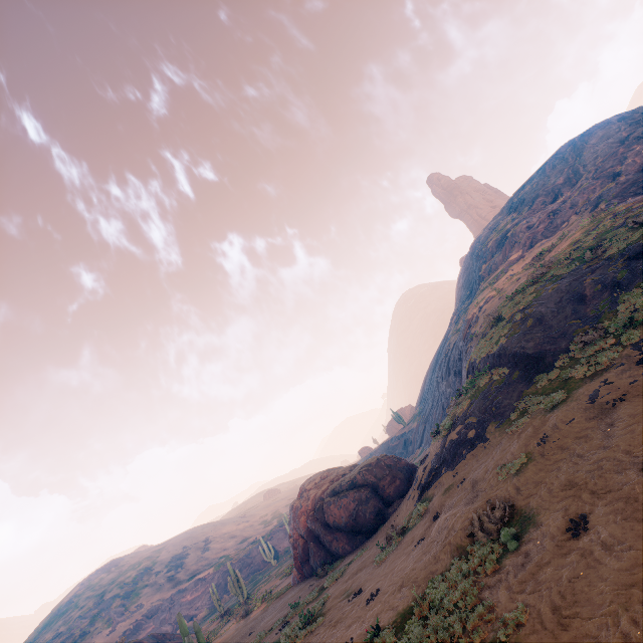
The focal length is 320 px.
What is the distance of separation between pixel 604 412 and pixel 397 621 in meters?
8.35

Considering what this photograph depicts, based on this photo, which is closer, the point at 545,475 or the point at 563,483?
the point at 563,483

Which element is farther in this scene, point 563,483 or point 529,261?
point 529,261

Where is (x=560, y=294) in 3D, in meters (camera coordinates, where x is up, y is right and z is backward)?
(1.47, 13.21, -17.80)

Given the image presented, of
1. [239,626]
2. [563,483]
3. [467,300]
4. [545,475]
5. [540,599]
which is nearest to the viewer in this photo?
[540,599]

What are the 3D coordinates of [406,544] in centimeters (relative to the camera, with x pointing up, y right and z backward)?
(-878, 335, -1268)

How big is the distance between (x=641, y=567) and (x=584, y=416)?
659 centimetres

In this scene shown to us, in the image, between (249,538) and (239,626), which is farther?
(249,538)

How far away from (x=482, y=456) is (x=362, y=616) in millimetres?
7664

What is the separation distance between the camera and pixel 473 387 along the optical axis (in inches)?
722

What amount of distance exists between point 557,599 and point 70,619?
3307 inches

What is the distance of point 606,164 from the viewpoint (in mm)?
37312

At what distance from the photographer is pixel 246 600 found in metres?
28.8

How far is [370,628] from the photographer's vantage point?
8.47 m

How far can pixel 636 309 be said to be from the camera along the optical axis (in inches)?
510

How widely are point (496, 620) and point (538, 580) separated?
104cm

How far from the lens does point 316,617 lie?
40.2 feet

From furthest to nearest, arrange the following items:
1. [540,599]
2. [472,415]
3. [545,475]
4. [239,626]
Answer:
[239,626], [472,415], [545,475], [540,599]

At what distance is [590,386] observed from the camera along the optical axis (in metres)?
11.2

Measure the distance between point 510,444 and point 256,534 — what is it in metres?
65.1

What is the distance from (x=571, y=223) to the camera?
34219 millimetres

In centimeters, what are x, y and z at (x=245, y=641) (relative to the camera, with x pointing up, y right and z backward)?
(-1642, -389, -1650)

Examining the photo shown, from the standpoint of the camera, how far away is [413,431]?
5309 centimetres
